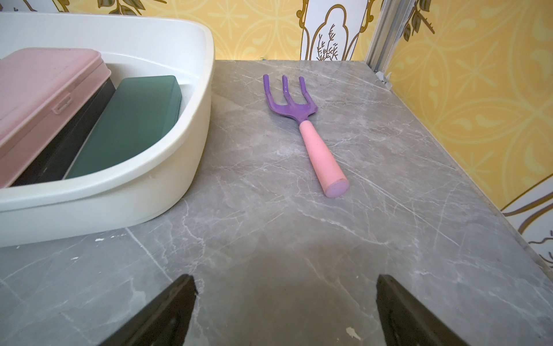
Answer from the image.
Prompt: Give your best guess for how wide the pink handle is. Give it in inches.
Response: roughly 0.9 in

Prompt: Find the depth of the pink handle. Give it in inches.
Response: The camera is 7.5 in from the pink handle.

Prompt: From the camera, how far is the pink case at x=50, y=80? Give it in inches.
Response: Roughly 7.8 in from the viewpoint.

